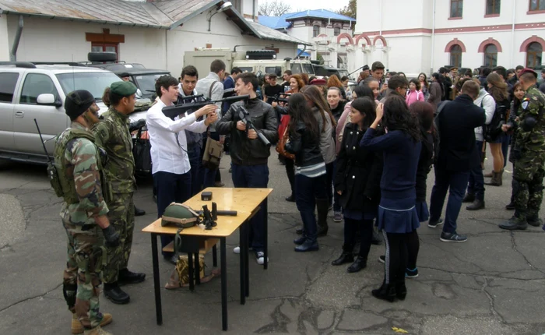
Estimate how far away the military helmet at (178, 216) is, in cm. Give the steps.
Endpoints: (161, 215), (200, 219)
Physical size ≈ 29.7 cm
Size in the image = √((200 − 161)² + (219 − 215)²) = 39 px
Focal length ≈ 490 px
Depth = focal length × physical size / size in the image = 490 × 29.7 / 39 = 373.2 cm
